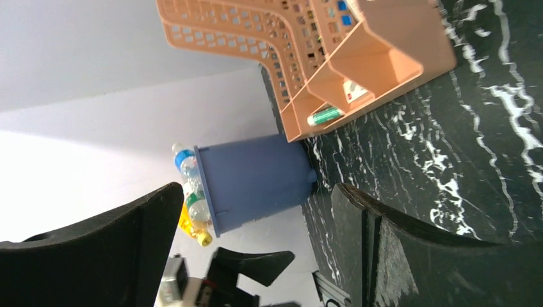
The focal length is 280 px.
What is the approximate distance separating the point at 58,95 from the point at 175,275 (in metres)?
0.743

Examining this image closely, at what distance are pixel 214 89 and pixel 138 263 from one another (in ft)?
2.861

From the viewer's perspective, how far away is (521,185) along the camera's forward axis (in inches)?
9.60

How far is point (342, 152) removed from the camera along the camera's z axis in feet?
1.798

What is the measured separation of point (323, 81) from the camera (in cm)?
40.6

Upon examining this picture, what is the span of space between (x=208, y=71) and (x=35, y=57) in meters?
0.483

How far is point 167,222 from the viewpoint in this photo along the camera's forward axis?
0.127 metres

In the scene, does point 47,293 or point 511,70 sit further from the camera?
point 511,70

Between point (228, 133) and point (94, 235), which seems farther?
point (228, 133)

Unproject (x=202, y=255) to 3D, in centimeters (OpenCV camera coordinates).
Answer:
(-21.5, 30.9, 86.1)

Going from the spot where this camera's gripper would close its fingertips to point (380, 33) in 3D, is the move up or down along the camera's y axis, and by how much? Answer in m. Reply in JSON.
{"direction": "up", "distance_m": 0.131}

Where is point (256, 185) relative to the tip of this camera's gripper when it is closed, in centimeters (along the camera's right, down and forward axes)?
(-2.7, 5.1, 49.5)

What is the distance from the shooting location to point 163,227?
0.122m

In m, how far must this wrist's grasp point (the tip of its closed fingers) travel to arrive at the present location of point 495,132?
0.243

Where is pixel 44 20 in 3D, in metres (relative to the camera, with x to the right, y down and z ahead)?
(-0.655, -0.393, 0.792)

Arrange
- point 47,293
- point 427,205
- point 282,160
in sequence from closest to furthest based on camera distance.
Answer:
point 47,293
point 427,205
point 282,160

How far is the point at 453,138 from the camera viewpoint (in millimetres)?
299

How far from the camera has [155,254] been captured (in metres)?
0.113

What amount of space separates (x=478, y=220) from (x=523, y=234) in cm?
4.3

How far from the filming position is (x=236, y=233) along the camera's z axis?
89.5cm

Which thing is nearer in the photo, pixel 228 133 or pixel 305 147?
pixel 305 147

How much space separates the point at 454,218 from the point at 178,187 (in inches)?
12.64

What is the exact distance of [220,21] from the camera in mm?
490

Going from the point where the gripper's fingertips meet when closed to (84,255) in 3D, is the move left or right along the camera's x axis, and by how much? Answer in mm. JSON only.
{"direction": "left", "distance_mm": 39}

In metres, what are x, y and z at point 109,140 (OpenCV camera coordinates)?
(-0.481, -0.048, 0.819)

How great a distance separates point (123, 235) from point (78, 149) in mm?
874

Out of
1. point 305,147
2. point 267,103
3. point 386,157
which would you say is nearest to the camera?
point 386,157
